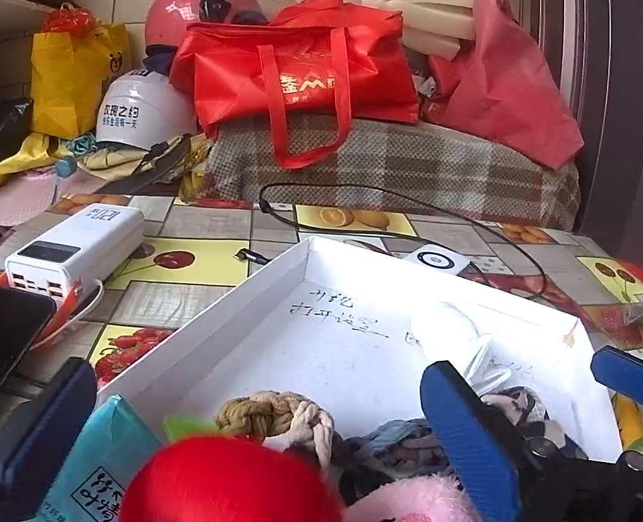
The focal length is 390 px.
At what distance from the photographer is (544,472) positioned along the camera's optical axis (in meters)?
0.063

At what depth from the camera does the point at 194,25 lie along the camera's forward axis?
0.530 meters

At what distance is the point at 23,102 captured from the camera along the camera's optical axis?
55.3 centimetres

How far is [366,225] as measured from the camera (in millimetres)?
494

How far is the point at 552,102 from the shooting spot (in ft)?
1.919

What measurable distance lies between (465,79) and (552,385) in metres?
0.567

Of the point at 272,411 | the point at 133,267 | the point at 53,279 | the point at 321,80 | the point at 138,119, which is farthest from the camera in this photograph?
the point at 138,119

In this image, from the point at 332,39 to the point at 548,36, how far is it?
1.962ft

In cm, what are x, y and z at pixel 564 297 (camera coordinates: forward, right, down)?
(39.5, 29.1, 4.2)

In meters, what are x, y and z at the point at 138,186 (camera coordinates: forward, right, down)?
(0.591, -0.303, -0.126)

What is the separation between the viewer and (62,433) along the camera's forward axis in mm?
72

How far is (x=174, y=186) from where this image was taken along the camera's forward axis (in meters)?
0.655

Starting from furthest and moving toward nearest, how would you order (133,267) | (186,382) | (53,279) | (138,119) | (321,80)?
(138,119) > (321,80) > (133,267) > (53,279) > (186,382)

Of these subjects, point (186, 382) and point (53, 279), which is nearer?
point (186, 382)

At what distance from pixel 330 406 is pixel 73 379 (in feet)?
0.503

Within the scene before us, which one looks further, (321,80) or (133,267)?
(321,80)

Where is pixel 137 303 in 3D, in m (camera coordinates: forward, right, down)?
(0.280, -0.143, 0.034)

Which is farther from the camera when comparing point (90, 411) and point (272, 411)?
point (272, 411)

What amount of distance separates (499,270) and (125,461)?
17.07 inches

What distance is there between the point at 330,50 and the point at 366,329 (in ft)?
1.500

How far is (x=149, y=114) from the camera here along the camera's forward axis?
2.051 ft

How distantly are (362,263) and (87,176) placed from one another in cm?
54.0

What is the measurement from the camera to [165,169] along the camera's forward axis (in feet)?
2.059
